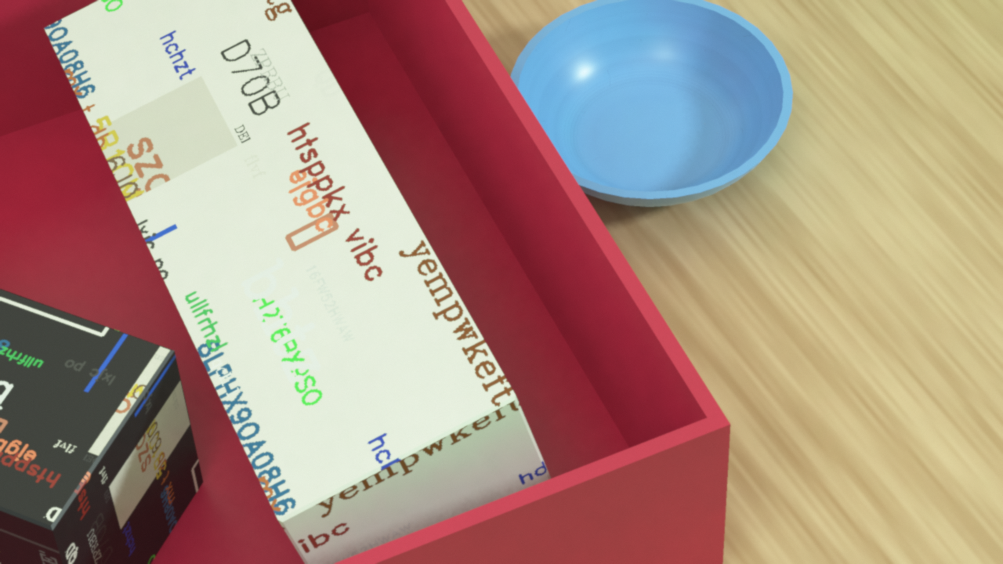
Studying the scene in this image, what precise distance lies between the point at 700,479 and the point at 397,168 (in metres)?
0.192

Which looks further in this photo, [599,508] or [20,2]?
[20,2]

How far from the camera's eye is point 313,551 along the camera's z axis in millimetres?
680

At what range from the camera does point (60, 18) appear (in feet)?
2.694

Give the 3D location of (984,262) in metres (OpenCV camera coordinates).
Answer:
(0.152, -0.006, 0.801)

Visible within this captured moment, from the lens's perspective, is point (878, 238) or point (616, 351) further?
point (878, 238)

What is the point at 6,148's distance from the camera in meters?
0.844

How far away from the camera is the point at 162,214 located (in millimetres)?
731

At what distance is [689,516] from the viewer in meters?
0.697

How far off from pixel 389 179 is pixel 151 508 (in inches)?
4.54

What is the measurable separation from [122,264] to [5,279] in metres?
0.037

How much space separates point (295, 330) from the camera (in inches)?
27.45

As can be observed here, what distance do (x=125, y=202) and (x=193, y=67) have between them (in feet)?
0.269

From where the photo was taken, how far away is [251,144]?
0.738 metres

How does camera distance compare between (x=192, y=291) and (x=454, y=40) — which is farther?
(x=454, y=40)

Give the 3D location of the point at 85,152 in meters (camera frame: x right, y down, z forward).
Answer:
(-0.137, -0.043, 0.841)

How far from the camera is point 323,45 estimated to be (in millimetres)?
869
